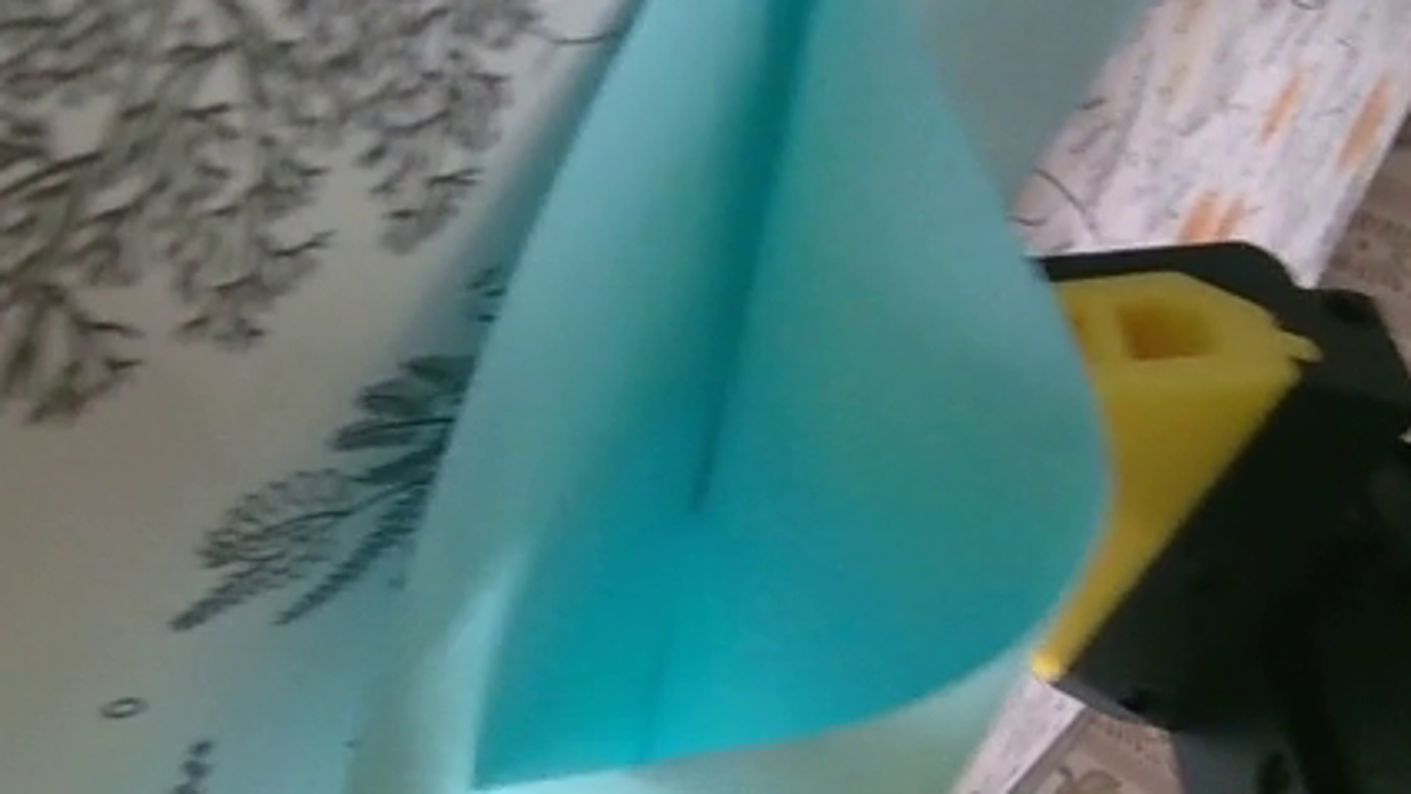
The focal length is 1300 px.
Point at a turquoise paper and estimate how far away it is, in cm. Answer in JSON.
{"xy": [775, 480], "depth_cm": 12.2}
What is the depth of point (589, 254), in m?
0.10
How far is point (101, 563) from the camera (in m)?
0.08
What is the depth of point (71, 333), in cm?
7.0
